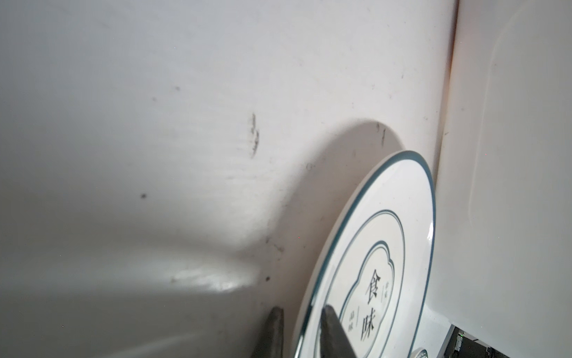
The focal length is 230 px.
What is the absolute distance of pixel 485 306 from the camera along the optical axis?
205 mm

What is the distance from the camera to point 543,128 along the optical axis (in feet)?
0.553

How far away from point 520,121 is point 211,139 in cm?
24.2

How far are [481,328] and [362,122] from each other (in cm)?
23.3

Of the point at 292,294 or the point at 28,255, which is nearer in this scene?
the point at 28,255

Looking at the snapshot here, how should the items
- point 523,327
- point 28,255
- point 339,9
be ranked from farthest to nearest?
point 523,327
point 339,9
point 28,255

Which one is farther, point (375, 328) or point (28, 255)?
point (375, 328)

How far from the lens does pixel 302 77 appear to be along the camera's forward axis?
0.280ft

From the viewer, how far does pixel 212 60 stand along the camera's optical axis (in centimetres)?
6.3

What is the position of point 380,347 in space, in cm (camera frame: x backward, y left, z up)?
(-16.8, -7.0, -11.6)

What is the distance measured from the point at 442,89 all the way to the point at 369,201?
18.3cm

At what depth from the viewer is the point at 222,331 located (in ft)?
0.263

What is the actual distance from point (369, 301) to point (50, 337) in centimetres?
14.3

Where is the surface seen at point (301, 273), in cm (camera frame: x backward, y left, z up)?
(-10.5, -0.7, -3.9)

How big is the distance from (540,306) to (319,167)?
0.740 feet

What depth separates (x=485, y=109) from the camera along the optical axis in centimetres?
19.8

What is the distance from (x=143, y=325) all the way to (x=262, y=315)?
42 mm

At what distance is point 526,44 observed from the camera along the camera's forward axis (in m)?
0.175

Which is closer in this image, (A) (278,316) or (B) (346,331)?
(A) (278,316)

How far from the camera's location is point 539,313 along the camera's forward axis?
6.85 inches

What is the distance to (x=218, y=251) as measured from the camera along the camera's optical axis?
0.245 feet

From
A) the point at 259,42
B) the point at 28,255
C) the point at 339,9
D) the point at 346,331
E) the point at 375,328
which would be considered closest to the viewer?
the point at 28,255

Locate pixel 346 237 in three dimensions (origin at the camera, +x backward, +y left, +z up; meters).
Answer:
(-0.108, -0.029, -0.026)
